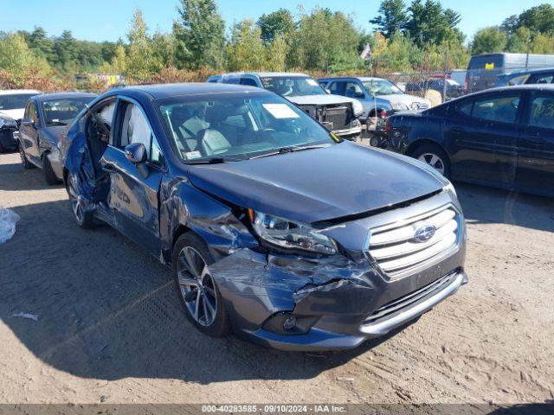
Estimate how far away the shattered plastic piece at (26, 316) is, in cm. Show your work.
Endpoints: (12, 314), (38, 318)
True size ≈ 22.2 cm
Size in pixels = √((38 - 12)² + (318 - 314)²) = 26 px
Focal length ≈ 470 px
Depth = focal length × true size / size in pixels = 470 × 22.2 / 26 = 401.3 cm
